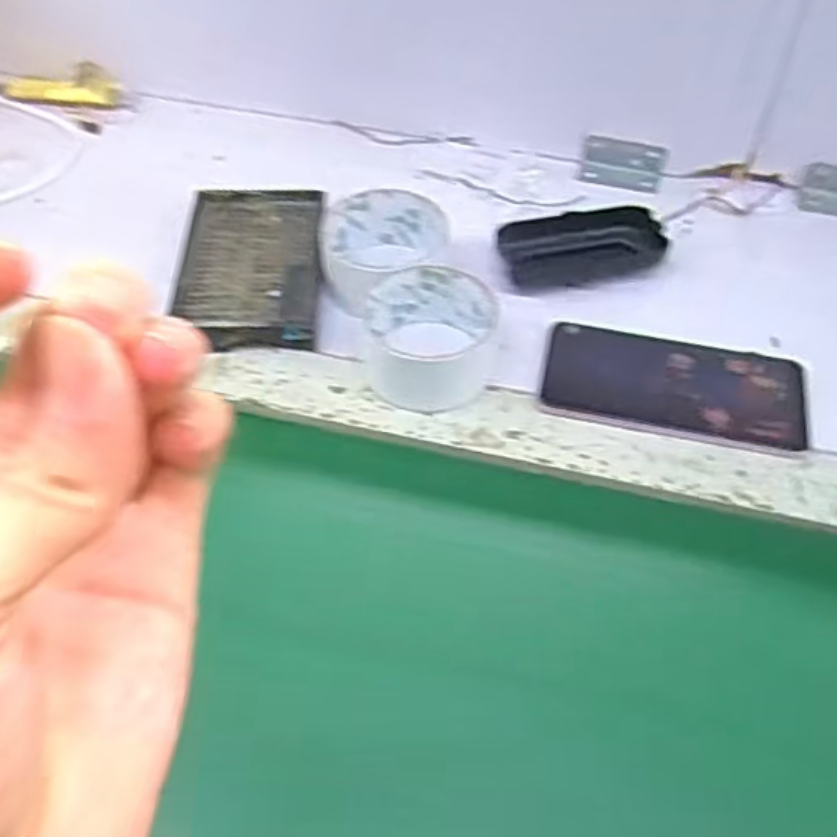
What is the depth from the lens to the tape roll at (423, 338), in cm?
51.9
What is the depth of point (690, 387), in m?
0.514
